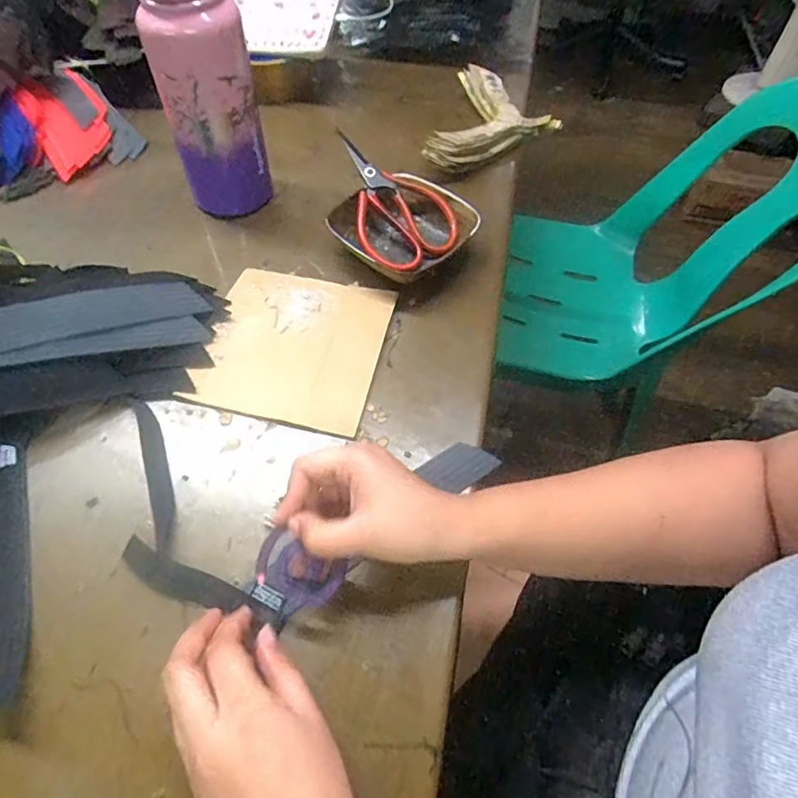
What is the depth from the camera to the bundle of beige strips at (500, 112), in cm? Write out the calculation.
Edges: (467, 65), (559, 130)
Physical span across the view ≈ 14.3 cm
Span in the image = sqrt((559 - 467)^2 + (130 - 65)^2) = 113 px
Focal length ≈ 520 px
Depth = focal length * physical span / span in the image = 520 * 14.3 / 113 = 65.8 cm
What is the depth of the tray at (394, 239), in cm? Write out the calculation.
Edges: (446, 188), (367, 267)
Physical span across the view ≈ 11.4 cm
Span in the image = sqrt((446 - 367)^2 + (267 - 188)^2) = 112 px
Depth = focal length * physical span / span in the image = 520 * 11.4 / 112 = 52.9 cm
